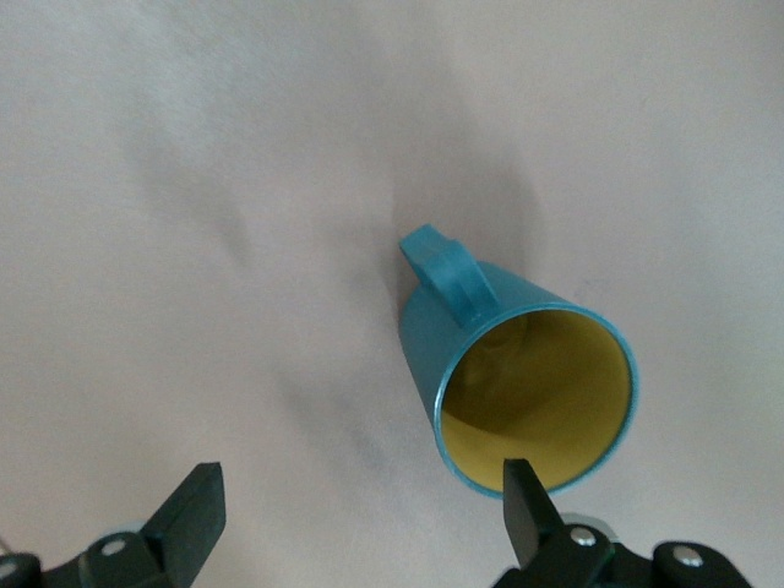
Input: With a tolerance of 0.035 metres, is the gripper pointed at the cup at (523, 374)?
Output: No
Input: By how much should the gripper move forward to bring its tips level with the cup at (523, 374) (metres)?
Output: 0.083
